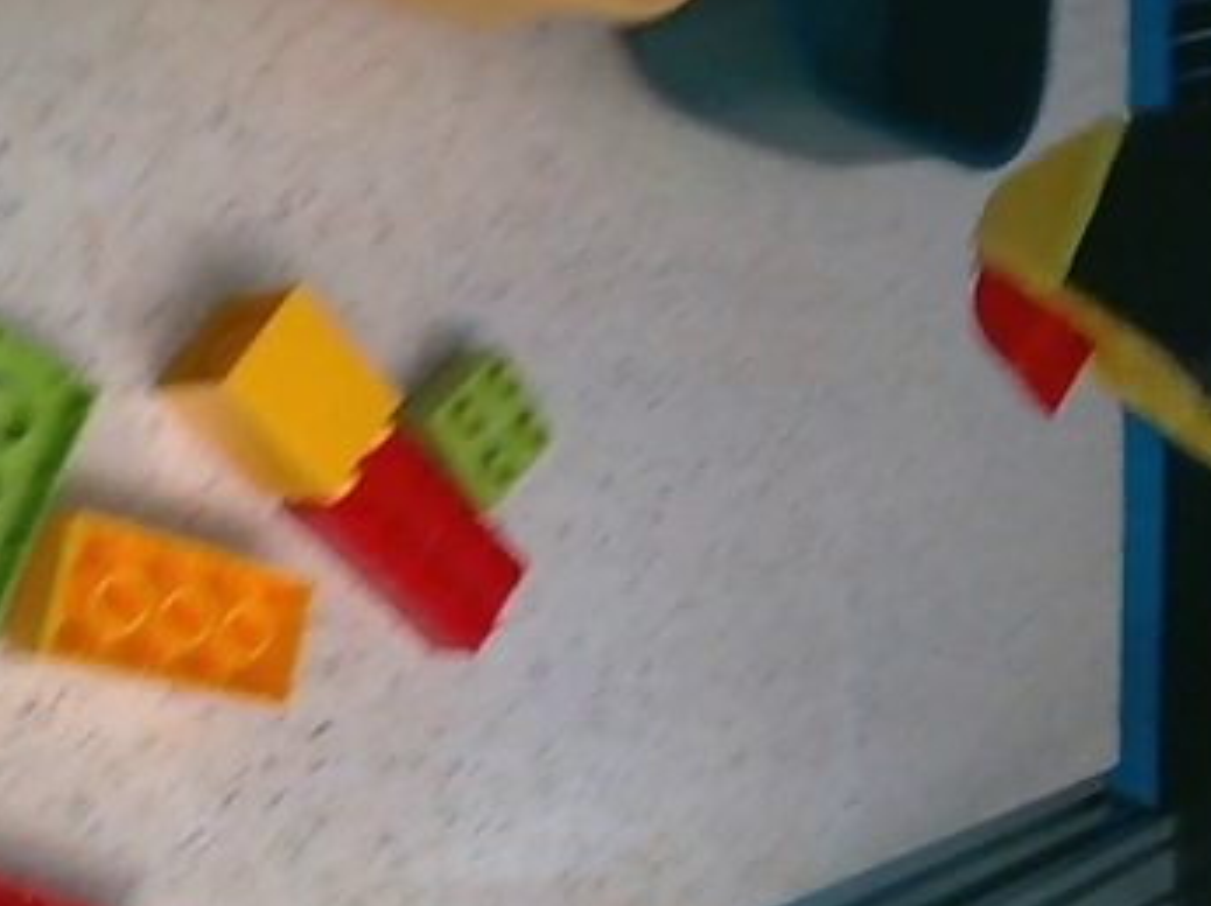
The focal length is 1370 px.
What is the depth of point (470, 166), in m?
0.38
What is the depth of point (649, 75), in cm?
41.1
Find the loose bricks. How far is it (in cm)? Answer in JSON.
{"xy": [169, 613], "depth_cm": 30.1}
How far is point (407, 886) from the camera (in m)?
0.38
